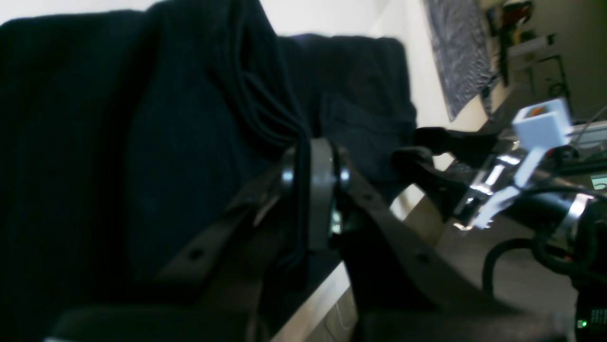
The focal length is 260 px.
The distance from the camera to the spot at column 372, row 56 is 11 inches.
The spot at column 454, row 29 has a depth from the camera of 24 inches.
The front-to-back separation from the spot at column 140, row 14 back to the spot at column 364, row 137 is 5 inches.
